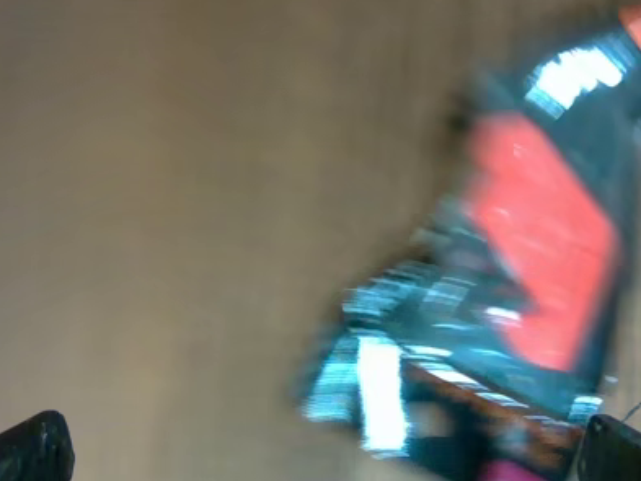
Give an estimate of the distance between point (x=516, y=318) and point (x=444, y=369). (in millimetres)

26mm

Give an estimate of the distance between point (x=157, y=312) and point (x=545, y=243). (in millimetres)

159mm

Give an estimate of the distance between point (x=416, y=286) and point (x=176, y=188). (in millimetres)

117mm

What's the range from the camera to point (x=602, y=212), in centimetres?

14.0cm

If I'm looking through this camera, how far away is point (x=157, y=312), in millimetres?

228mm

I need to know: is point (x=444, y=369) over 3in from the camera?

yes

